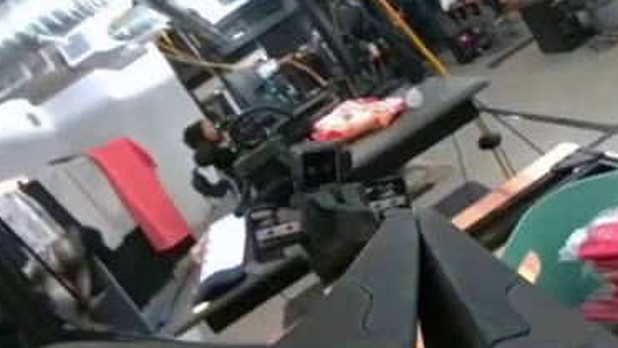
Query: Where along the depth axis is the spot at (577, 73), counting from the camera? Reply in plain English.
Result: Its depth is about 3.94 meters.
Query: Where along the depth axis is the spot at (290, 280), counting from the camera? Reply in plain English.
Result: Its depth is about 1.06 meters.
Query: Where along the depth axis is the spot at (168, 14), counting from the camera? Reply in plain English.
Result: Its depth is about 4.55 meters.
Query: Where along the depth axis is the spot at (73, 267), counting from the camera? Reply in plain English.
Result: Its depth is about 1.67 meters.
